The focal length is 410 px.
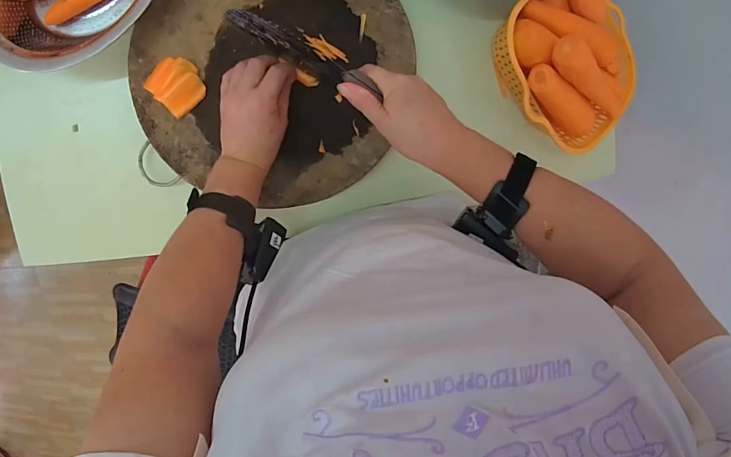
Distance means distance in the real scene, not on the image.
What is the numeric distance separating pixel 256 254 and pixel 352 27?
0.924ft

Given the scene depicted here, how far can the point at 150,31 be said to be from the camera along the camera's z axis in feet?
1.246

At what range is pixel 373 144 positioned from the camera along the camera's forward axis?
48.5cm

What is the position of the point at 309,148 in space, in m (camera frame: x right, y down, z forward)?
(-0.067, -0.096, 0.479)

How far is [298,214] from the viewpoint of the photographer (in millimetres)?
500

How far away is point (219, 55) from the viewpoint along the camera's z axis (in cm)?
41.2

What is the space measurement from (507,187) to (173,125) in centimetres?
36.4

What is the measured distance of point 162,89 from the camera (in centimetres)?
39.3

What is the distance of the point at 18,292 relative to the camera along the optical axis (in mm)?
1035

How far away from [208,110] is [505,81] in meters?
0.394

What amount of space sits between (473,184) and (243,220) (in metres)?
0.218

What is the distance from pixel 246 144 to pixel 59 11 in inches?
12.47

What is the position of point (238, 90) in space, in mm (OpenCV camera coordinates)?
(-127, -140, 383)

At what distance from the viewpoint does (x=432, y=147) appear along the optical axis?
14.44 inches

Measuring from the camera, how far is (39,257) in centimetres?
45.5

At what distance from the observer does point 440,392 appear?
0.627 feet

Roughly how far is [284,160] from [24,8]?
42.1cm

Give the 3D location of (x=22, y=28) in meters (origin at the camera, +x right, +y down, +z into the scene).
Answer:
(-0.420, -0.243, 0.328)
